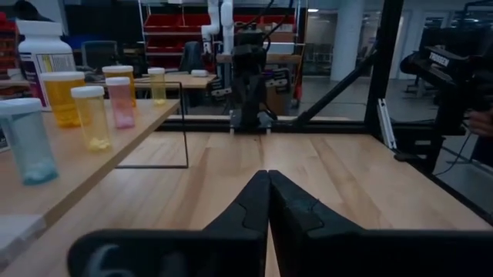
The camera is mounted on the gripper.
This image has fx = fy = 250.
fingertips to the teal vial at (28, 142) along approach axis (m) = 0.07
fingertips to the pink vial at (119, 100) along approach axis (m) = 0.21
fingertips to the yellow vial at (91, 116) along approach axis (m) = 0.13
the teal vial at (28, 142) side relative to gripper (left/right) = left
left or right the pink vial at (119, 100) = left
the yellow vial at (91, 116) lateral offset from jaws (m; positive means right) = -0.16
